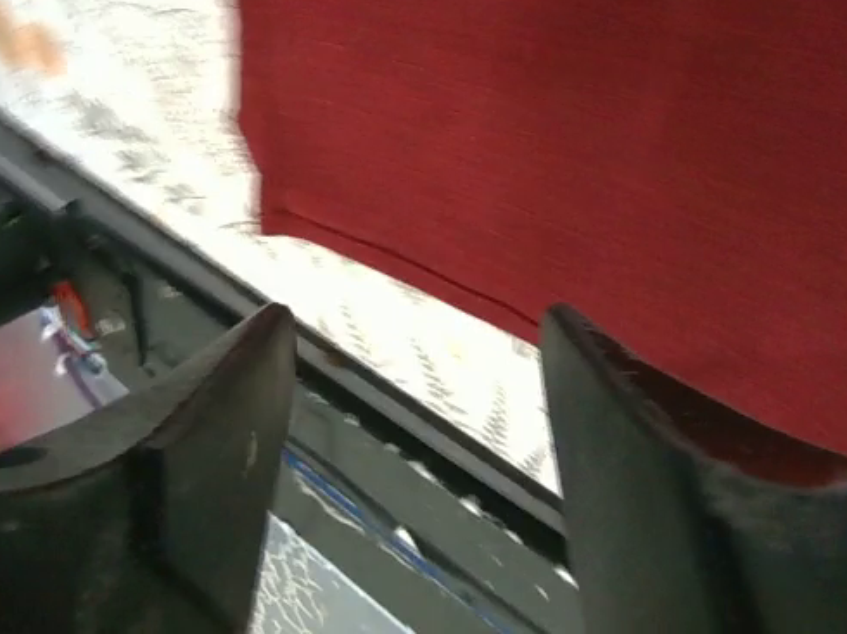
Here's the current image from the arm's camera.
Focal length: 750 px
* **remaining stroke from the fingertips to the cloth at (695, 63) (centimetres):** 5
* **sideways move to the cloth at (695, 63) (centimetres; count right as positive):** 6
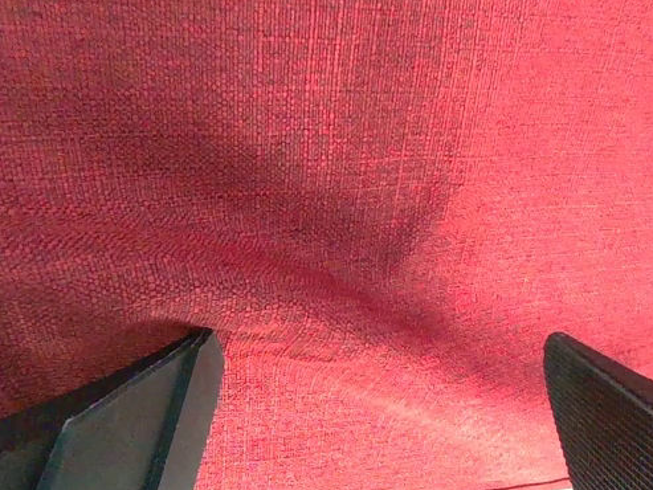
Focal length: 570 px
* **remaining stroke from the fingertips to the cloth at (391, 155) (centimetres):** 3
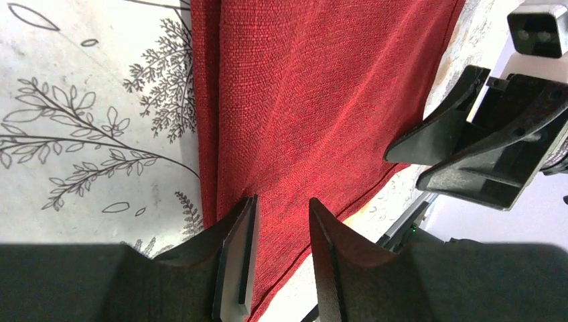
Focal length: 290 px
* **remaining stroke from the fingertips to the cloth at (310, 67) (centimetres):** 5
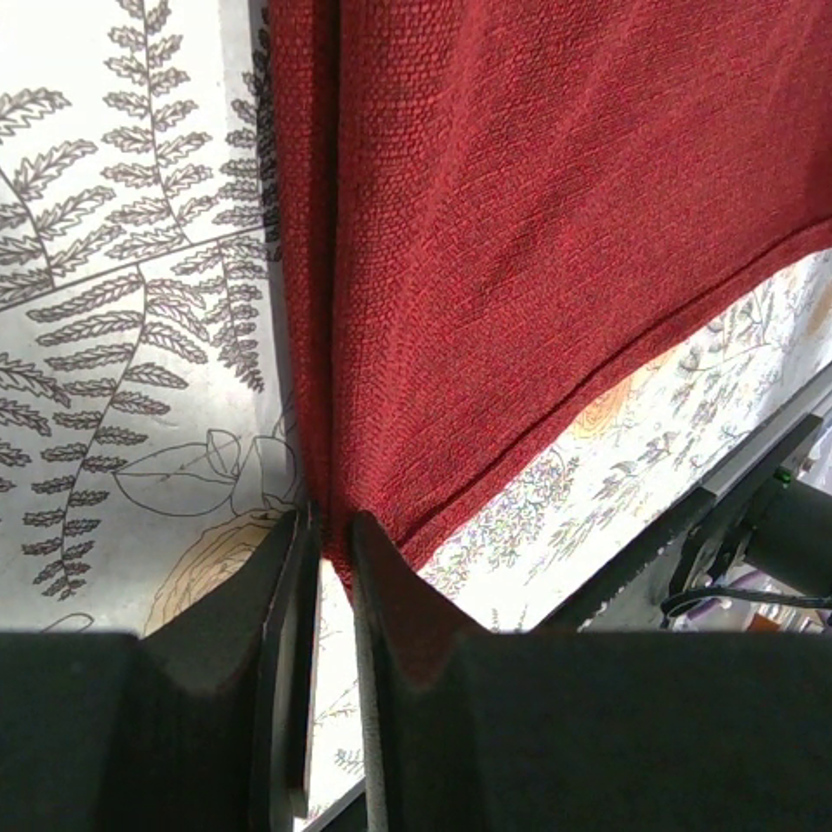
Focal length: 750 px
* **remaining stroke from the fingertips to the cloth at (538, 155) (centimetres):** 5
